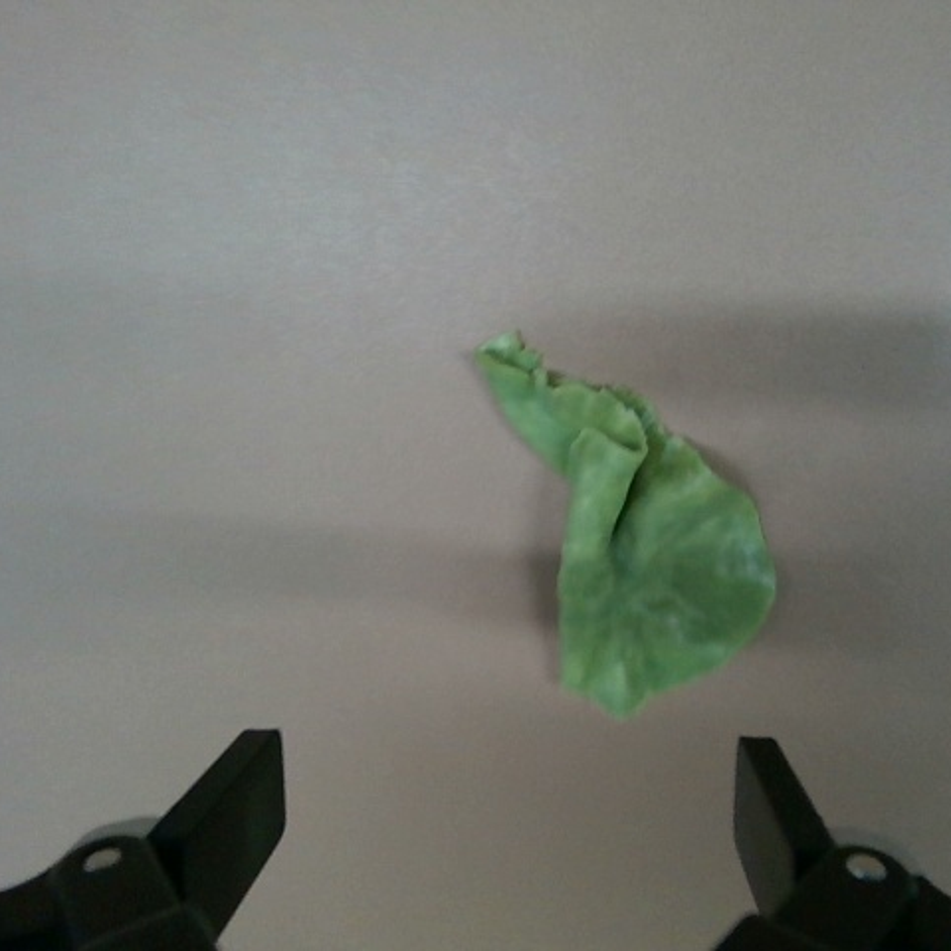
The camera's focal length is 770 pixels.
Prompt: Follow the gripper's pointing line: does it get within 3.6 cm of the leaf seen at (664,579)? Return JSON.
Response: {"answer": false}

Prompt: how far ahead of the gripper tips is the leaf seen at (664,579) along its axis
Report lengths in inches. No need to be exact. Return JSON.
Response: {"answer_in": 5}

